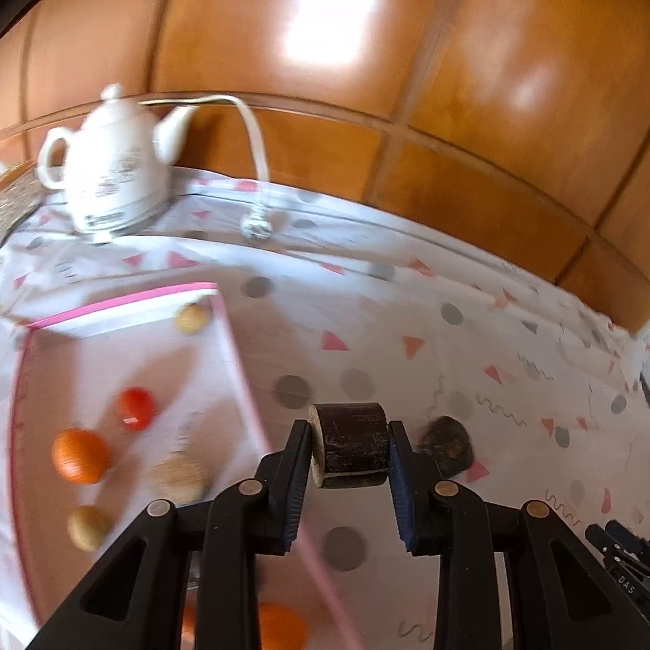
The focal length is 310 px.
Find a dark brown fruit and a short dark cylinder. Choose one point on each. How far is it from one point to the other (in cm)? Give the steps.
Dark brown fruit: pixel (447, 445), depth ≈ 21.4 cm
Short dark cylinder: pixel (353, 448), depth ≈ 10.5 cm
Gap in the image plane ≈ 8.2 cm
Depth gap = 21.4 − 10.5 = 10.9 cm
Distance = √(gap in the image plane² + depth gap²) = √(8.2² + 10.9²) = 13.6 cm
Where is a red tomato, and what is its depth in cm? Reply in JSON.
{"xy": [135, 408], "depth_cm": 16.1}
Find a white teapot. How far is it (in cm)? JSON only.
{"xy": [109, 175], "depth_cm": 22.6}
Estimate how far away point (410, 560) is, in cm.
17.2
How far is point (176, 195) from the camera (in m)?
0.363
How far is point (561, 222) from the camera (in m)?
0.393
